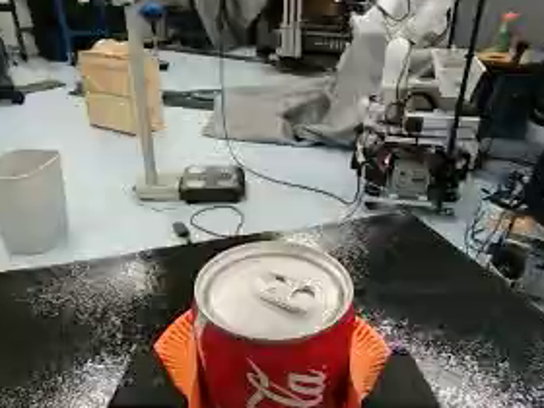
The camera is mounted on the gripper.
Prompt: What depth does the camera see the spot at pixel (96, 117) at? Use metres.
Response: 3.733

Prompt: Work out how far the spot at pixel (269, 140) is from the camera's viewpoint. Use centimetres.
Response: 342.5

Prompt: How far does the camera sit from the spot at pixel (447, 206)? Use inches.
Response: 97.6

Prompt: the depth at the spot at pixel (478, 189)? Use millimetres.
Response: 2647

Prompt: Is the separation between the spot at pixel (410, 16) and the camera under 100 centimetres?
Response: No

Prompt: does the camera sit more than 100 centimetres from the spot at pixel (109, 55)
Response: Yes

